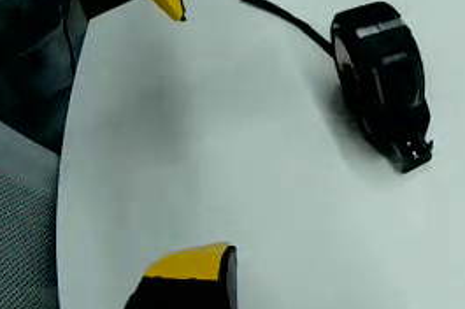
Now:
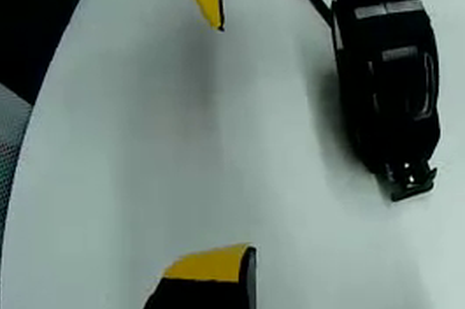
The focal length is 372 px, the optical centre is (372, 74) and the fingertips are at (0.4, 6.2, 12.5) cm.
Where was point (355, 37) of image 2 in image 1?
[358, 52]
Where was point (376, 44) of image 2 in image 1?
[377, 54]
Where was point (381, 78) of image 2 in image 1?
[383, 79]
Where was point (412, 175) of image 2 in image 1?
[414, 150]
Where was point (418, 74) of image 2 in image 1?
[409, 73]
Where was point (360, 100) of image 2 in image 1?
[368, 100]
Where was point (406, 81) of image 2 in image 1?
[401, 79]
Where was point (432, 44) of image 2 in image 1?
[416, 50]
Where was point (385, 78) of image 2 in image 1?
[386, 78]
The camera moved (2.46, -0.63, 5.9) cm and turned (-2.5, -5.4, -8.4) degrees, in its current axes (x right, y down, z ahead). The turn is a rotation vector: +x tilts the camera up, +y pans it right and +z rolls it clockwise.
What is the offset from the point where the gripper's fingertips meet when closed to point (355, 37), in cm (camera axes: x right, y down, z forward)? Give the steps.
Same point in image 1: (358, 52)
Lens distortion: small
With the camera's turn undone = (358, 52) rotated by (2.5, 5.4, 8.4) degrees = (398, 36)
Shift in x = 398 - 355 = 43 px
Pixels from centre = 398 - 372 = 26 px
Depth = (focal length * move right - pixels from centre * move ahead) / shift = (372 * 2.46 - 26 * 5.9) / 43 = (915.12 - 153.4) / 43 = 761.72 / 43 = 17.7 cm
Right of the camera = (x - centre x) * depth / focal length = (355 - 372) * 17.7 / 372 = -0.8 cm
Down from the camera = (y - centre y) * depth / focal length = (37 - 74) * 17.7 / 372 = -1.8 cm
From the fingertips = (right, down, depth) - fingertips = (-0.8, -1.8, 17.7) - (0.4, 6.2, 12.5) = (-1.2, -8.0, 5.2) cm
Between the fingers? no
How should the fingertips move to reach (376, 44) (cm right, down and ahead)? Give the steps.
Same point in image 1: (377, 54)
Lens distortion: small
With the camera's turn undone = (377, 54) rotated by (2.5, 5.4, 8.4) degrees = (416, 41)
Shift in x = 416 - 376 = 40 px
Pixels from centre = 416 - 372 = 44 px
Depth = (focal length * move right - pixels from centre * move ahead) / shift = (372 * 2.46 - 44 * 5.9) / 40 = (915.12 - 259.6) / 40 = 655.52 / 40 = 16.4 cm
Right of the camera = (x - centre x) * depth / focal length = (376 - 372) * 16.4 / 372 = 0.2 cm
Down from the camera = (y - centre y) * depth / focal length = (44 - 74) * 16.4 / 372 = -1.3 cm
From the fingertips = (right, down, depth) - fingertips = (0.2, -1.3, 16.4) - (0.4, 6.2, 12.5) = (-0.2, -7.5, 3.9) cm
Between the fingers? no
